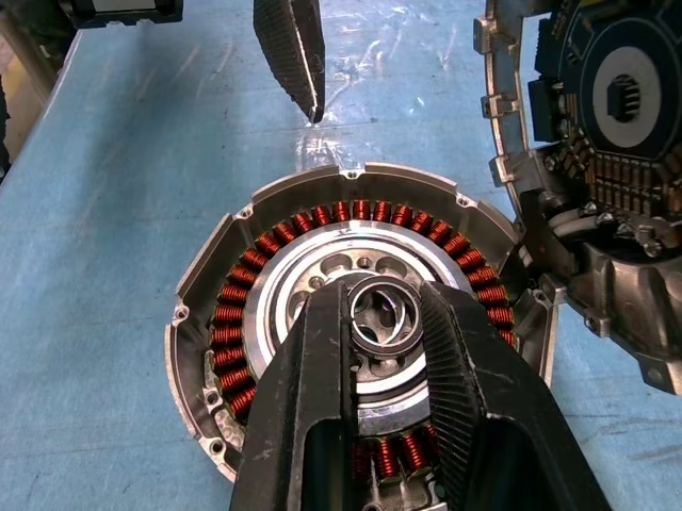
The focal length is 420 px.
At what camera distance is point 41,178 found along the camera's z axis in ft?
0.549

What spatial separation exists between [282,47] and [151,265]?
83 mm

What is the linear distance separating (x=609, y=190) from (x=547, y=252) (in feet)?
0.072

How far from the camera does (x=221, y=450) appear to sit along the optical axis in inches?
3.60

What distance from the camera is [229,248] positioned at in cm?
11.6

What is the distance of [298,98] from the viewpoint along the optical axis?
4.53 inches

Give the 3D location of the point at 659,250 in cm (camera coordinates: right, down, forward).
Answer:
(5.6, -0.1, 7.2)

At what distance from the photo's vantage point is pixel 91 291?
0.139 meters

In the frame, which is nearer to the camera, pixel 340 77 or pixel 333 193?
pixel 333 193

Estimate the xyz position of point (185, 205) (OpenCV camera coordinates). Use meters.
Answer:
(-0.056, -0.019, 0.157)

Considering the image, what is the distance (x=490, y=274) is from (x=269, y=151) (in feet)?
0.343

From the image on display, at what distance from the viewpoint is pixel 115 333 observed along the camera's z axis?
0.130 m

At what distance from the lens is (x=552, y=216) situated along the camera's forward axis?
0.313 feet

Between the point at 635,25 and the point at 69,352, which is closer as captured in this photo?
the point at 635,25

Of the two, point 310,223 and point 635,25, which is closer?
point 635,25

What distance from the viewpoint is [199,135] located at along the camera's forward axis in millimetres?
179

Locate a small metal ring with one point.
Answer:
(384,317)

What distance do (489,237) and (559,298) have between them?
0.028m
